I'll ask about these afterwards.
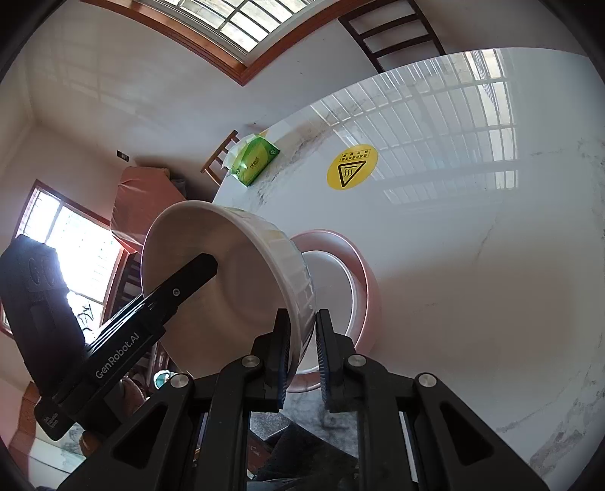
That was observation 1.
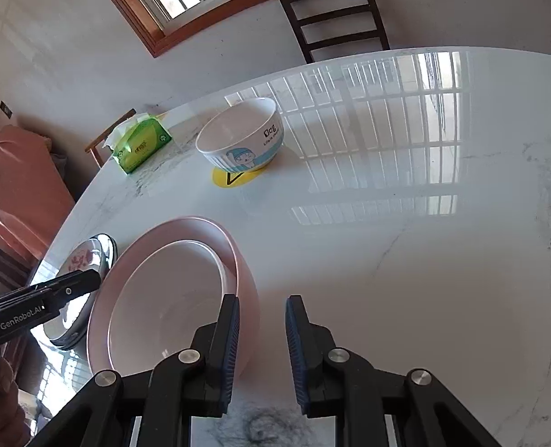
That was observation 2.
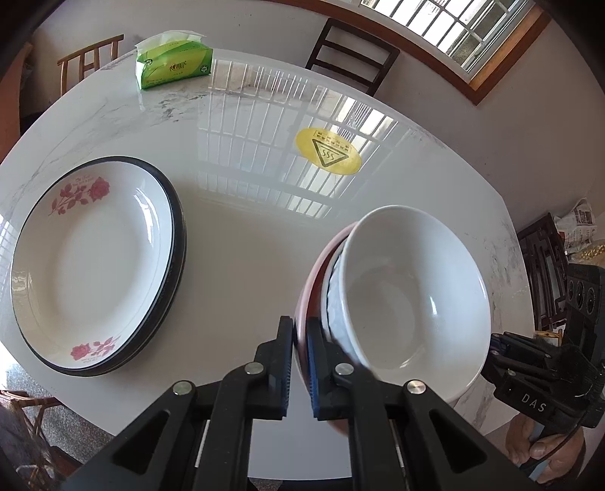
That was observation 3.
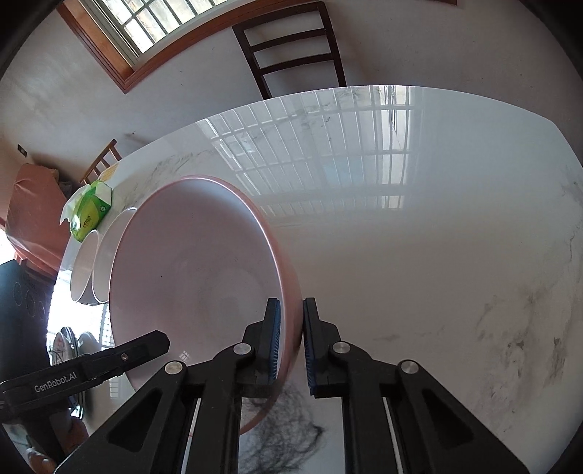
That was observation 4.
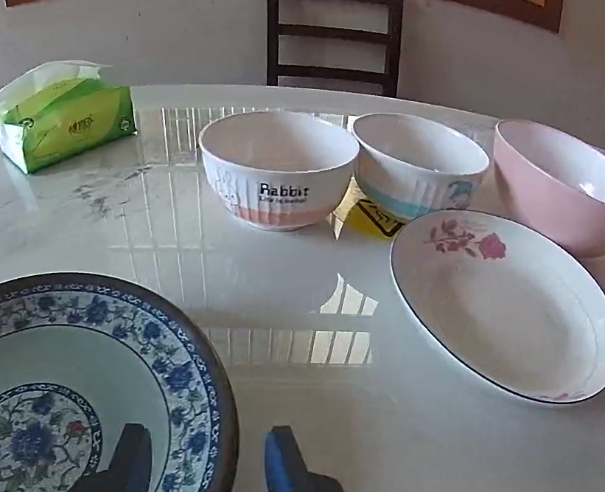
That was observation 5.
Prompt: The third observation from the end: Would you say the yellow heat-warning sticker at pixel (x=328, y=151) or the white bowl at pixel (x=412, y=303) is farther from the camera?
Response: yellow heat-warning sticker

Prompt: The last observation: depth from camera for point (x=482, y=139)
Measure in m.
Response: 0.544

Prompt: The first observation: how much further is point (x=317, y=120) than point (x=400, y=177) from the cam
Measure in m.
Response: 0.228

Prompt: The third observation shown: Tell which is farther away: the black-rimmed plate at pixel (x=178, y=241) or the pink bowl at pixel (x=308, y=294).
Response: black-rimmed plate

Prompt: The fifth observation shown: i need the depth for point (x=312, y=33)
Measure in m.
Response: 1.030

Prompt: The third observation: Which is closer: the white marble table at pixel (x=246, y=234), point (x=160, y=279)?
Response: point (x=160, y=279)

